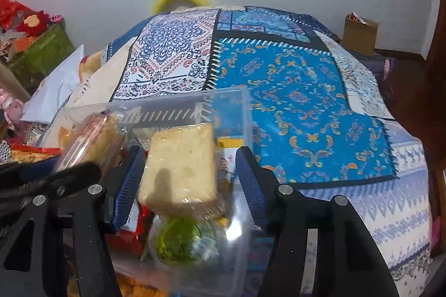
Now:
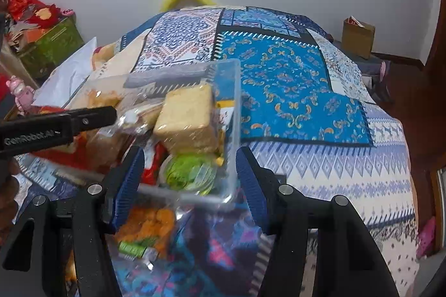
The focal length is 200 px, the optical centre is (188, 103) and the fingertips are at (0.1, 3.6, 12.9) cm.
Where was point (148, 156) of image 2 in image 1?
[134, 214]
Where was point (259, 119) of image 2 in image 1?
[270, 159]
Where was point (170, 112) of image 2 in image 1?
[159, 168]
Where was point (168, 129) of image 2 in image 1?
[158, 198]
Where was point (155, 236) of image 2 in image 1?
out of view
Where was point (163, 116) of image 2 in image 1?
[150, 175]
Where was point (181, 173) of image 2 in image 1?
[176, 247]
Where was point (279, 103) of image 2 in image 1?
[295, 135]
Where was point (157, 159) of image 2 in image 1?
[143, 217]
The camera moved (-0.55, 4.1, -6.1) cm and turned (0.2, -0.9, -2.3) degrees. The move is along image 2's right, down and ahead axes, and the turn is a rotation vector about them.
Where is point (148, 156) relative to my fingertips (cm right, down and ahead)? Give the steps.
Match in image 1: (134, 214)
Lens distortion: too large to triangulate
Depth ≈ 21.1 cm
Right of the camera ≈ -4.4 cm
Down from the camera ≈ 5.9 cm
From the fingertips = (right, down, depth) - fingertips = (-4.4, 5.9, 21.1) - (0.1, 3.6, 12.9) = (-4.5, 2.3, 8.2) cm
Would closing now pinch that exact spot? no
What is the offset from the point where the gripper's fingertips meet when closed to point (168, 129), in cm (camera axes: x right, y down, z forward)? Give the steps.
Match in image 1: (158, 198)
Lens distortion: too large to triangulate
Depth ≈ 18.8 cm
Right of the camera = (x - centre x) · depth / focal length = (168 - 188) · 18.8 / 200 = -1.9 cm
Down from the camera = (y - centre y) · depth / focal length = (129 - 103) · 18.8 / 200 = 2.4 cm
From the fingertips = (right, down, depth) - fingertips = (-1.9, 2.4, 18.8) - (0.1, 3.6, 12.9) = (-2.0, -1.2, 5.9) cm
Would closing now pinch that exact spot? no
